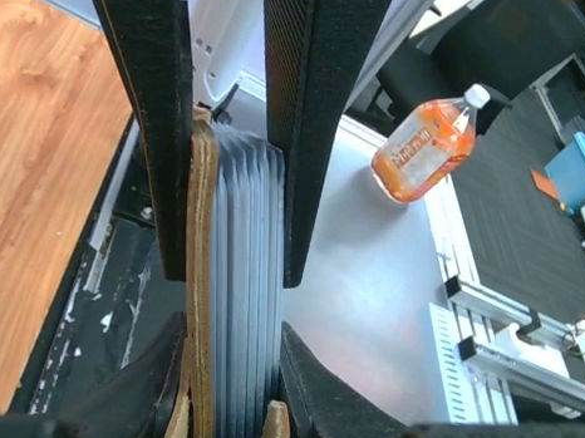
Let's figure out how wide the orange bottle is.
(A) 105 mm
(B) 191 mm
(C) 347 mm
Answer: A
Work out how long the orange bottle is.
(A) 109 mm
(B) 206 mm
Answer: B
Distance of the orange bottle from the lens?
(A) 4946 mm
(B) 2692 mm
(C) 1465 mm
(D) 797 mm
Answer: D
